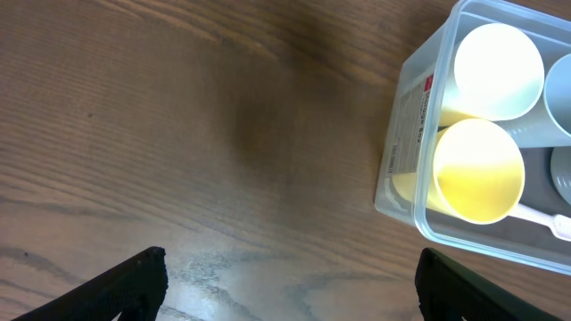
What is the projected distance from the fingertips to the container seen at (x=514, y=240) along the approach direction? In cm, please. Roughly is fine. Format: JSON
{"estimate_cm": 17}
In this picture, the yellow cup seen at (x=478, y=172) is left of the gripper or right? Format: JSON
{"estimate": "right"}
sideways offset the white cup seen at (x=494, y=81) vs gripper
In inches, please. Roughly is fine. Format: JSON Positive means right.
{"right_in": 6}
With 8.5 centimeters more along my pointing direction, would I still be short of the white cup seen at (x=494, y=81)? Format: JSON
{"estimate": true}
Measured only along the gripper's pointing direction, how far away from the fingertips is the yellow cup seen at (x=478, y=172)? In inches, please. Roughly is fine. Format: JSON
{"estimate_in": 6}
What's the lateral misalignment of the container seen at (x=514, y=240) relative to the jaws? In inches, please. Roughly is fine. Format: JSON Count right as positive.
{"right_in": 10}
